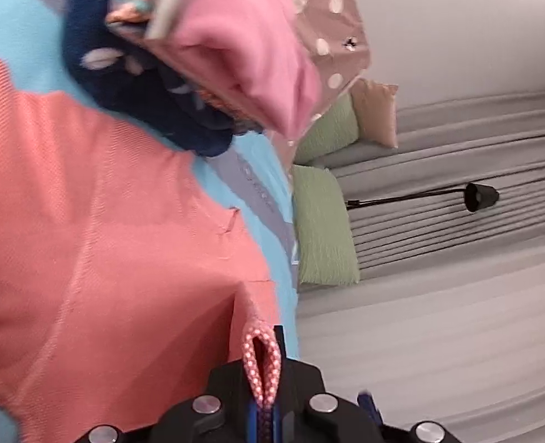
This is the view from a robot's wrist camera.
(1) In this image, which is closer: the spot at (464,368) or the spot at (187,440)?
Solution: the spot at (187,440)
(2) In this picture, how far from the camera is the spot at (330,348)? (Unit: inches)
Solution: approximately 55 inches
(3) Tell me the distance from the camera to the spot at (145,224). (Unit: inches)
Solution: approximately 9 inches
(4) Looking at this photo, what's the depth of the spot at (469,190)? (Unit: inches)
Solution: approximately 52 inches
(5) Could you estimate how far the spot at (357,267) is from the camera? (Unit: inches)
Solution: approximately 52 inches
